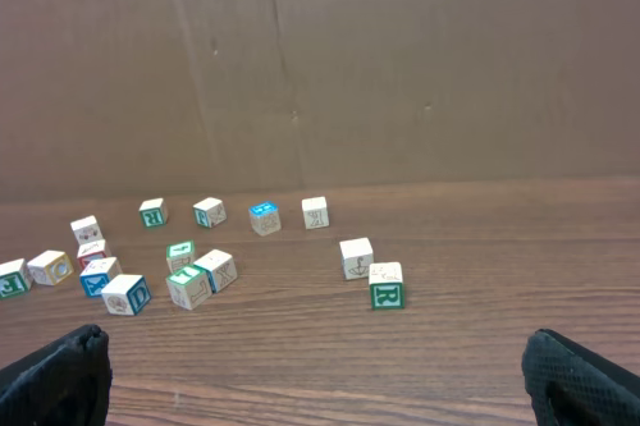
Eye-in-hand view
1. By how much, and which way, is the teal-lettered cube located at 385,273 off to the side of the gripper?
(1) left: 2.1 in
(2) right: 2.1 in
2
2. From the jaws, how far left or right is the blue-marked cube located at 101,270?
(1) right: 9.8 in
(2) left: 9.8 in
2
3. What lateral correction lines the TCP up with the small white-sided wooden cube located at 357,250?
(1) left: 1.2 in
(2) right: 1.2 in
2
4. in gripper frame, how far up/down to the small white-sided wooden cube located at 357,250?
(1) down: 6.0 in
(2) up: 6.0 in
1
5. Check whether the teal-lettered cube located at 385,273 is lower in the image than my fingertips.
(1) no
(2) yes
1
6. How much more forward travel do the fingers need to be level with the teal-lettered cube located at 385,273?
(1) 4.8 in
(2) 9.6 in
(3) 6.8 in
2
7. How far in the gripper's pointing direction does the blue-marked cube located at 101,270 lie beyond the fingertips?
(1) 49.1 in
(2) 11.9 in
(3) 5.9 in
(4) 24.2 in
2
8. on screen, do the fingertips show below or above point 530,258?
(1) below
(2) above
1
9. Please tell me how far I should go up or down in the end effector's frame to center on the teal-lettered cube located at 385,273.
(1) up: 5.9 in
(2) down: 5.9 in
2
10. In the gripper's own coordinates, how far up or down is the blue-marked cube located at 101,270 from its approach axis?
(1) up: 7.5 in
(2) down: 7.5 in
2
